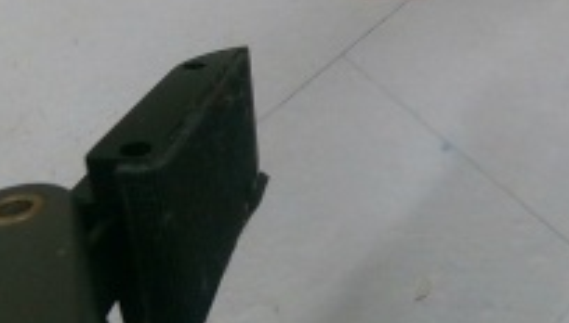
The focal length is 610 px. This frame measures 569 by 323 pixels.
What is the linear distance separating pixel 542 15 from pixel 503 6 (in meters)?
0.012

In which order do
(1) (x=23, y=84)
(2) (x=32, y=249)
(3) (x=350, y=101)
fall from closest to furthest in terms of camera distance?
(2) (x=32, y=249) < (3) (x=350, y=101) < (1) (x=23, y=84)

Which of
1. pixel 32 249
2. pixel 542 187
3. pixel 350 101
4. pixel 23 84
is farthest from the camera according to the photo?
pixel 23 84

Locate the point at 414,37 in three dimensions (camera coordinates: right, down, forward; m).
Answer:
(0.039, -0.037, 0.176)

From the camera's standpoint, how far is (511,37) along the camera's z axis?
169mm

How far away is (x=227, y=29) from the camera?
0.190m

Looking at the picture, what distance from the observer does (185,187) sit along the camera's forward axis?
0.086 metres

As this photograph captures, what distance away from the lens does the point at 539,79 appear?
0.527ft

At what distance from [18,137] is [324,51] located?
0.089 meters

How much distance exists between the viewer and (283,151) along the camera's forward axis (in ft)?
0.547

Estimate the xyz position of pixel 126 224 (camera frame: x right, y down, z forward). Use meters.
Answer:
(-0.020, 0.008, 0.083)

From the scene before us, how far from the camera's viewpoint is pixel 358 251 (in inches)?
5.88

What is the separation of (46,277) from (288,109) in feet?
0.356

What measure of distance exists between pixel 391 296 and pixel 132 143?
0.081 meters

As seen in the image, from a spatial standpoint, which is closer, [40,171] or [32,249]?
[32,249]

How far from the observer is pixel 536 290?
135 mm

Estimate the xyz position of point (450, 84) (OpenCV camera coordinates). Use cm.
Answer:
(4.7, -2.2, 16.5)

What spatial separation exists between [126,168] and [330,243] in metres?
0.081

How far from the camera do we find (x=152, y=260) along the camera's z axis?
84mm

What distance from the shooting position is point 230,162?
0.103m

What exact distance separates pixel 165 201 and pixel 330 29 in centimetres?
11.5

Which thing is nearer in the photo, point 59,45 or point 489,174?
point 489,174

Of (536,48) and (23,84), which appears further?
(23,84)
